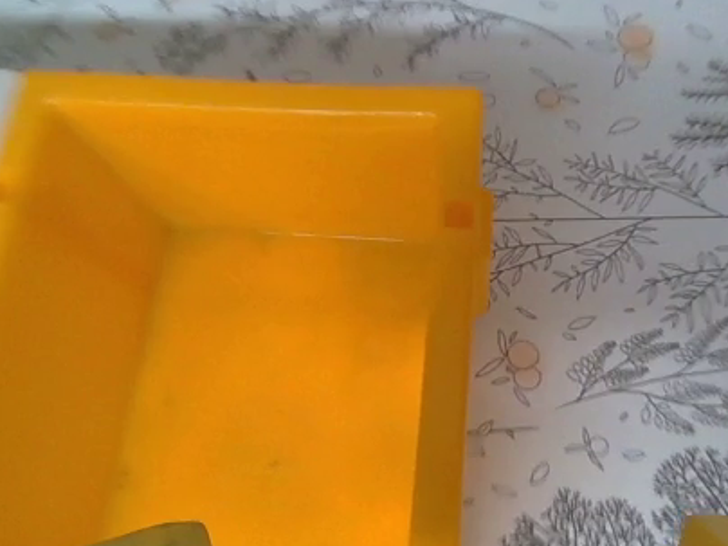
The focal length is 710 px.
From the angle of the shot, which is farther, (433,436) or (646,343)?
(646,343)

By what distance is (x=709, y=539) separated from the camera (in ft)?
0.261

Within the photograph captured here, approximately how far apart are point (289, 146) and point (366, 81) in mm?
86

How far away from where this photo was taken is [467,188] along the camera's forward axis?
0.164 metres

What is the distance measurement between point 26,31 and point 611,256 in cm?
24.9

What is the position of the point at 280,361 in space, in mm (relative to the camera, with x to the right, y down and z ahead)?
(-27, 29, 234)

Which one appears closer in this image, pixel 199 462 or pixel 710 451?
pixel 710 451

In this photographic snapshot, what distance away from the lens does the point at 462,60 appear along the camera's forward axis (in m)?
0.266

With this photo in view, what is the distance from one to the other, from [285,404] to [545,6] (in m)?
0.179

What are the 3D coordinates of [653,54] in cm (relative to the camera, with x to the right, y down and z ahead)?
(10.9, -8.2, 25.5)

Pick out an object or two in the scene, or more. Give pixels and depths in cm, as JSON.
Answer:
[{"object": "orange-yellow bin", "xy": [455, 393], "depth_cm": 14.7}, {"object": "counter", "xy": [721, 303], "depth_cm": 22.0}]

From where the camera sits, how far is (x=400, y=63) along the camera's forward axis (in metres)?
0.269

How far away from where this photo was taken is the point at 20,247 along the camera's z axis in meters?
0.180

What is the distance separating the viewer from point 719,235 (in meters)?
0.228

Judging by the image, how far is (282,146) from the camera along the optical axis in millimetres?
195

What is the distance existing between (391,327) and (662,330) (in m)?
0.088

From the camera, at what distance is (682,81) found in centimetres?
25.0

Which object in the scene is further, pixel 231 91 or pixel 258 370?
pixel 258 370
